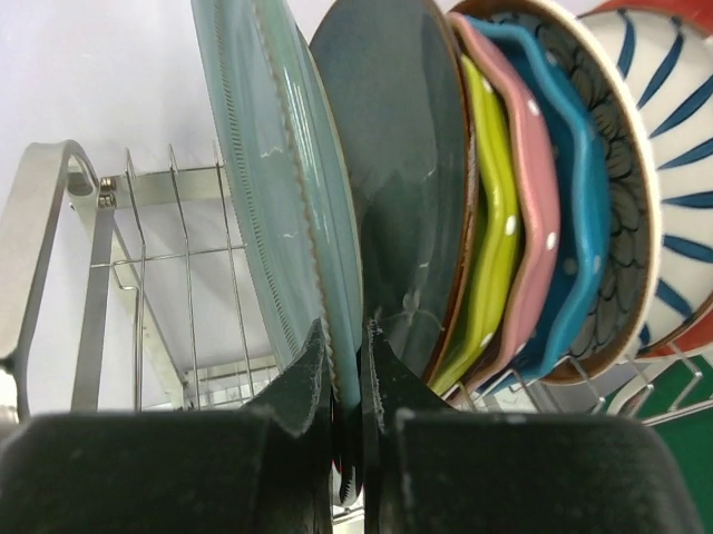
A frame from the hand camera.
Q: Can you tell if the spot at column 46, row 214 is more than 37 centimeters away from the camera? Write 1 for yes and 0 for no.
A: 0
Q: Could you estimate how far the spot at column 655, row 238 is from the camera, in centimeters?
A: around 14.6 centimeters
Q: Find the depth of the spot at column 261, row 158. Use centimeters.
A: around 16.0 centimeters
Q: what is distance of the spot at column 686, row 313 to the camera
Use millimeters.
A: around 200 millimeters
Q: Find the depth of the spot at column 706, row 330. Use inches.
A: around 8.2 inches
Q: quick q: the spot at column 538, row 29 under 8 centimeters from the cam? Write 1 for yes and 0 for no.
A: 0
